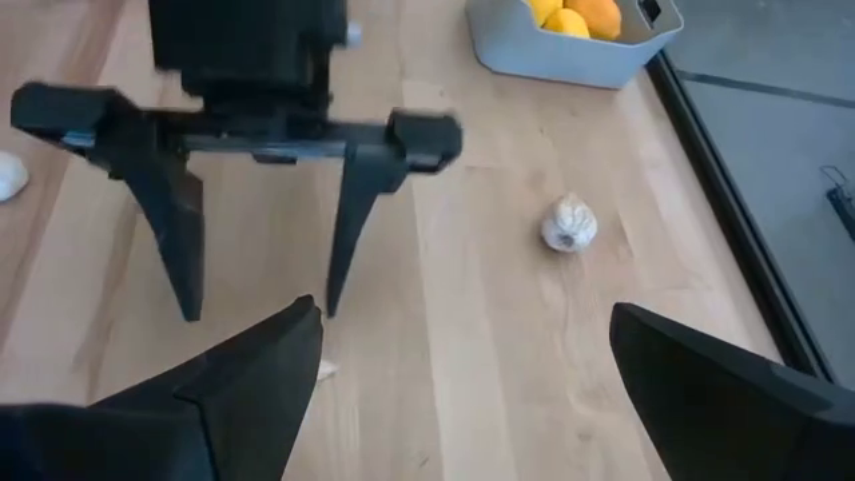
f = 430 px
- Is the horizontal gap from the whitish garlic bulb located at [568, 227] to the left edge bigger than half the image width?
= yes
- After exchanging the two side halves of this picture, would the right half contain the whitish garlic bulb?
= no
